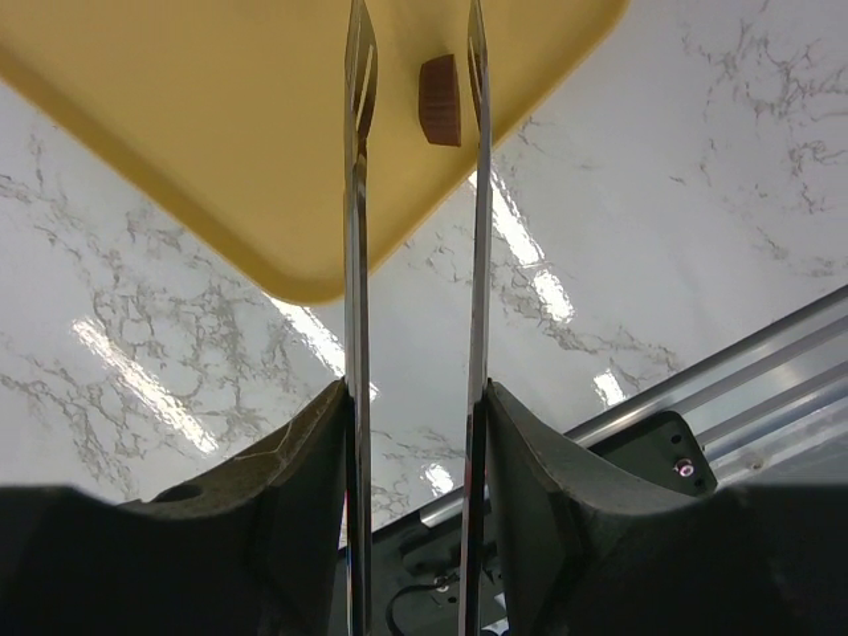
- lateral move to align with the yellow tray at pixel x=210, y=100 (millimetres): 91 to the left
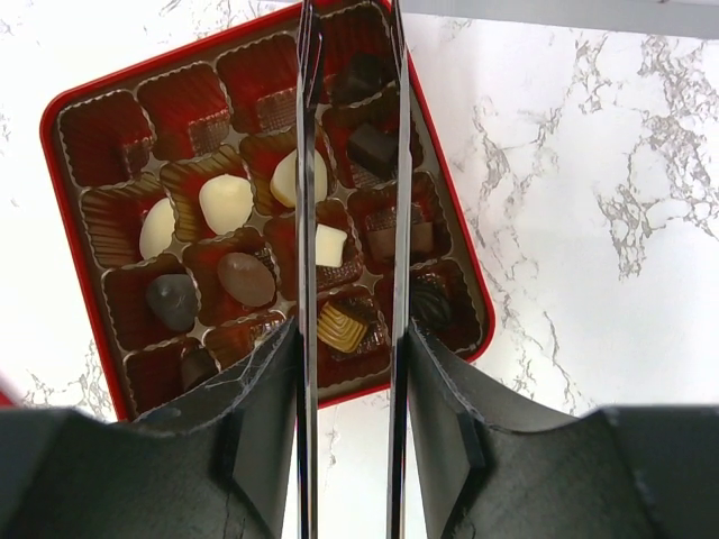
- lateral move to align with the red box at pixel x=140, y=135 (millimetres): 121 to the left
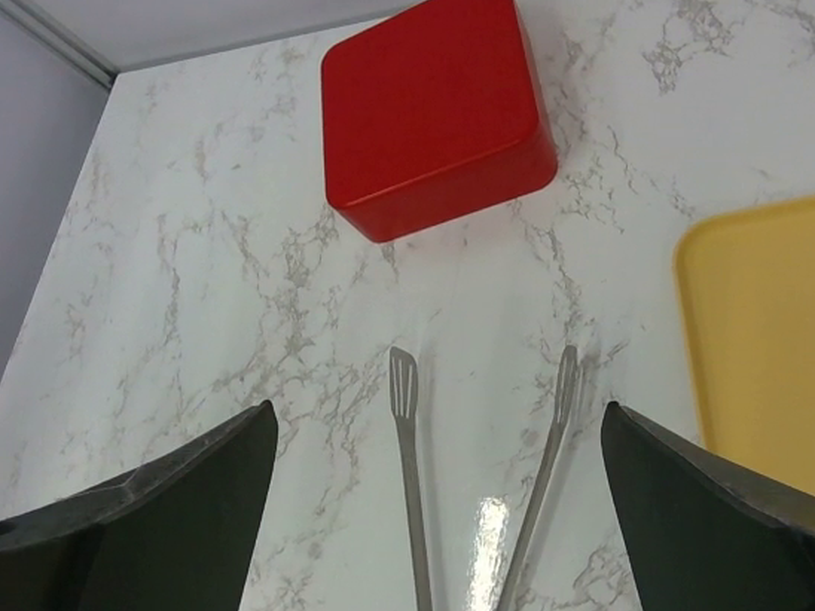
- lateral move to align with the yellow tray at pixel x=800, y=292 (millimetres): 234 to the right
